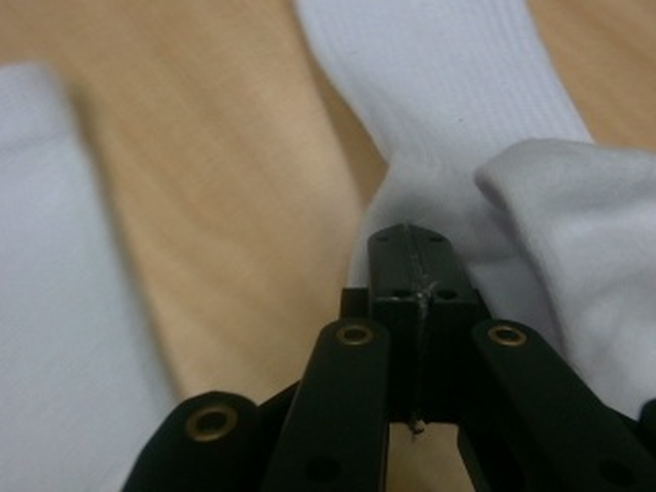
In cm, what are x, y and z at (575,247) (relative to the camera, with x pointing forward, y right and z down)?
(9.0, 5.2, 0.0)

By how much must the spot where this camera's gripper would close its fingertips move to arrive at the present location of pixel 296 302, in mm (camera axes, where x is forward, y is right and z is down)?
(1, -25, 8)

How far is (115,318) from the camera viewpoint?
108mm

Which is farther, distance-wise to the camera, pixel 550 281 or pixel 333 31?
pixel 333 31

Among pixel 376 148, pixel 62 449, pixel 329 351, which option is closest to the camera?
pixel 329 351

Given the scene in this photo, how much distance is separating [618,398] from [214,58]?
13.6 centimetres

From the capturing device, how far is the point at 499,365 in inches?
2.53

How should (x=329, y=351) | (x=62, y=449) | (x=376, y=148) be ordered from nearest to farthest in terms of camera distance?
(x=329, y=351) < (x=62, y=449) < (x=376, y=148)

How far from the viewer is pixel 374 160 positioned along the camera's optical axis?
0.12 metres

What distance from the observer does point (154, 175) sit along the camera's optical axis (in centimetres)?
12.3

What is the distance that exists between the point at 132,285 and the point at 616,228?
113 mm

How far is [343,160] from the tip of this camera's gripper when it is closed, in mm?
35

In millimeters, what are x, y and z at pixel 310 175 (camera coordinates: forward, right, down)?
(123, -4, -19)

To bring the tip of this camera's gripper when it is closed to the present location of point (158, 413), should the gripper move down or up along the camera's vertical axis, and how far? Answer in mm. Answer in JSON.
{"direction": "down", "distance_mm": 31}

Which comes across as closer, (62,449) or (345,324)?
(345,324)

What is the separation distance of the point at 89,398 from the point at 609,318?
114 millimetres

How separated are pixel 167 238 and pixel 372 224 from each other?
53 millimetres

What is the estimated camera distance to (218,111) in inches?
5.09

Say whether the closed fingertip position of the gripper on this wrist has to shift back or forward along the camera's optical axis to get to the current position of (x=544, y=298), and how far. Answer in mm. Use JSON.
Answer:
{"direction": "back", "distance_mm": 20}

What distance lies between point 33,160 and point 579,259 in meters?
0.13

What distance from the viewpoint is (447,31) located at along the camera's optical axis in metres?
0.14

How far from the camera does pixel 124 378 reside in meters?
0.10

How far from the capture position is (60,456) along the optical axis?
0.10 meters

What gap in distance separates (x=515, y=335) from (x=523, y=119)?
0.269ft

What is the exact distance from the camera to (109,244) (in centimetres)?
11.5

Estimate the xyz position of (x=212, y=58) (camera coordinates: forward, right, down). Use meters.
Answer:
(0.135, -0.034, -0.056)

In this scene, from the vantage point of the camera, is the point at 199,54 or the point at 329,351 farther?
the point at 199,54
